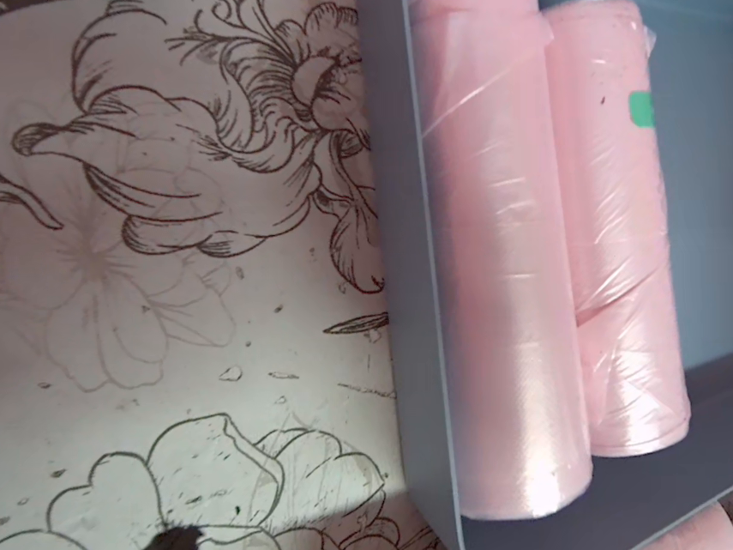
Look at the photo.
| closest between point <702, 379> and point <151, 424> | point <151, 424> |
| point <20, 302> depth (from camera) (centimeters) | 14.3 |
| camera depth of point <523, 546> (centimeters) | 16.2 |
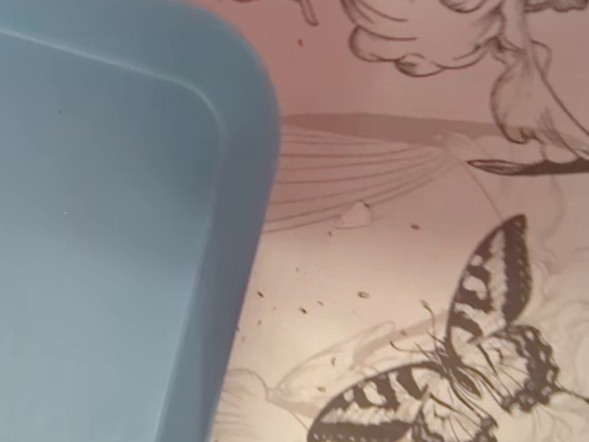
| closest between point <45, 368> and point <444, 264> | point <45, 368> |
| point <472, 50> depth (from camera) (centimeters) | 17.3 |
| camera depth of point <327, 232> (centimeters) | 16.7 |
